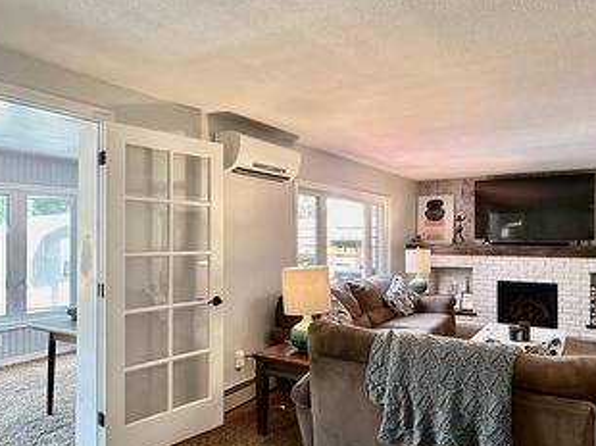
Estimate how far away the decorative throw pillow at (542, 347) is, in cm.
326.2
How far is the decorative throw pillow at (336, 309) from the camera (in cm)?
365.5
